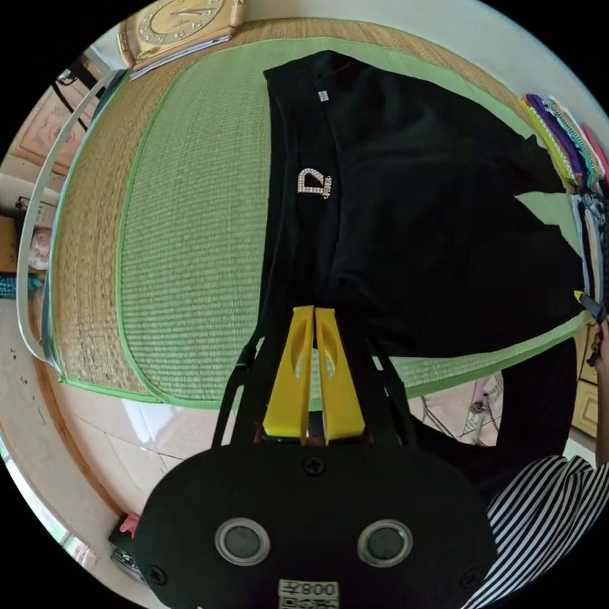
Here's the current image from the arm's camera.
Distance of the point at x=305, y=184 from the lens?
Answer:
7.5 inches.
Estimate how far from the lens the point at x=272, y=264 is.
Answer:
7.4 inches.
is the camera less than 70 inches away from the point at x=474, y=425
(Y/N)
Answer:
Y.
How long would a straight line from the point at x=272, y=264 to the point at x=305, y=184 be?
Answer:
3.8 inches.
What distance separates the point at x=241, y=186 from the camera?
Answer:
7.8 inches.
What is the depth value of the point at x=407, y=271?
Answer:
7.3 inches.
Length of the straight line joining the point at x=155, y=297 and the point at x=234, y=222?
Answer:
5.0 inches.
